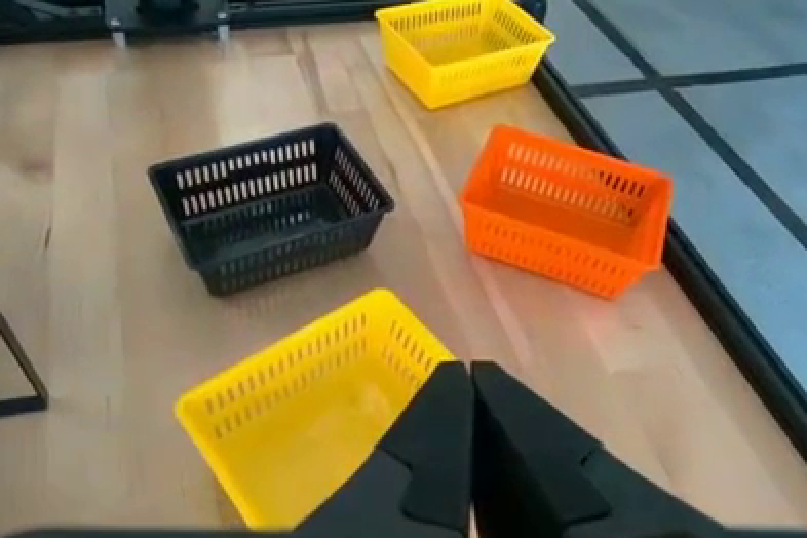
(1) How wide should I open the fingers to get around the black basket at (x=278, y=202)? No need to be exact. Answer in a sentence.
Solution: The physical width of the black basket at (x=278, y=202) comes out to 165 millimeters.
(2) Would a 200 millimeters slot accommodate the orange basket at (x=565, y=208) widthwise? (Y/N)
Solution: Y
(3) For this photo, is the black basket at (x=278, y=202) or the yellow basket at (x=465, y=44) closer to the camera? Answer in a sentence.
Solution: In the depth comparison of the black basket at (x=278, y=202) and the yellow basket at (x=465, y=44), the closer one is the black basket.
